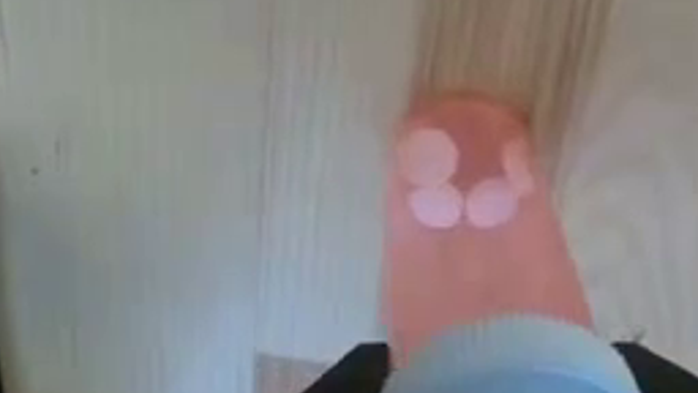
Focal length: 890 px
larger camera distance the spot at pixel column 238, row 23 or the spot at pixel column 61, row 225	spot at pixel column 61, row 225
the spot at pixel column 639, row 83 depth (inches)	4.7
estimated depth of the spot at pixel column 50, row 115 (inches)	5.6
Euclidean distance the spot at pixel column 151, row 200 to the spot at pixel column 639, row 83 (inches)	3.1
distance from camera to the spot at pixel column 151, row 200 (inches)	5.7
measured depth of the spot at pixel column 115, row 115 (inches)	5.5
